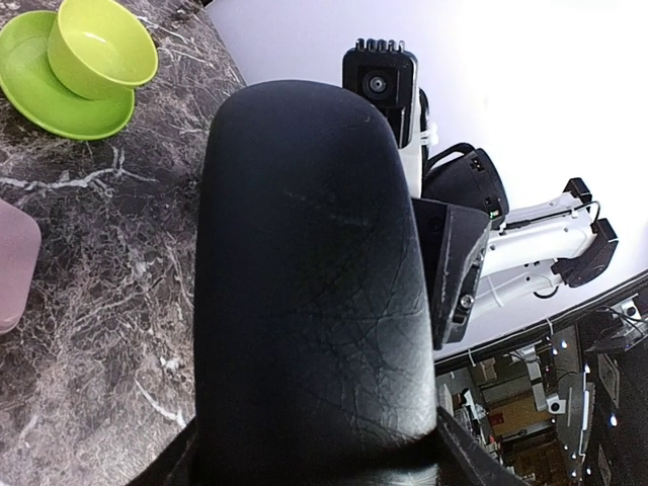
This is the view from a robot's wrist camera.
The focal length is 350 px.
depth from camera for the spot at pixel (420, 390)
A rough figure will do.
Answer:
Close to 8cm.
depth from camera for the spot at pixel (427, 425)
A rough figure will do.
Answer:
Close to 7cm.
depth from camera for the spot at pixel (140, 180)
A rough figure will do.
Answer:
Close to 29cm.
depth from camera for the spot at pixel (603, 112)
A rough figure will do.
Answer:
Close to 51cm.
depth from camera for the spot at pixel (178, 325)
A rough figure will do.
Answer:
Close to 27cm.
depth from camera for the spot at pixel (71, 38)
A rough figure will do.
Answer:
Close to 23cm.
